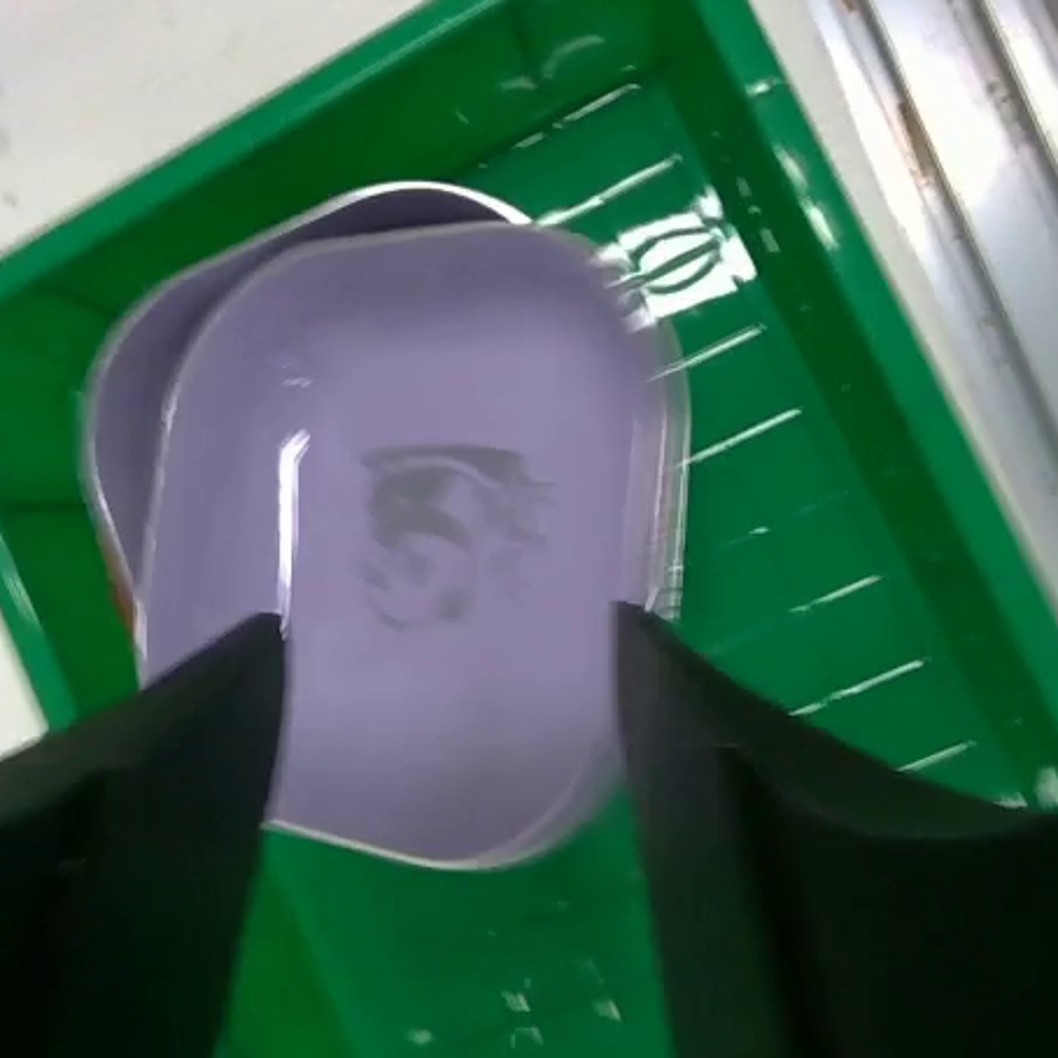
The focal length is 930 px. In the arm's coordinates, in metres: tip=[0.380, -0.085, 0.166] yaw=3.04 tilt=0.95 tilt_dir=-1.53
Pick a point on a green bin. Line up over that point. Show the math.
Green bin: at (600, 85)
Where the gripper would land: (538, 603)
Gap right in the image ≈ 0.019 m
Gap up in the image ≈ 0.153 m
Image right, in the arm's axes = (cos(yaw), sin(yaw)) = (cos(3.04), sin(3.04)) = (-0.995, 0.101)
Image up, in the arm's axes = (-sin(yaw), cos(yaw)) = (-0.101, -0.995)
Move = gap right × image right + gap up × image up = 0.019 × (-0.995, 0.101) + 0.153 × (-0.101, -0.995) = (-0.034, -0.150) m
Goal = tip + move = (0.380, -0.085) + (-0.034, -0.150) = (0.346, -0.235) m
Distance to move = √((-0.034)² + (-0.150)²) = 0.154 m
Lined up to begin with (within 0.02 m)? 0.154 ≥ 0.02, so no
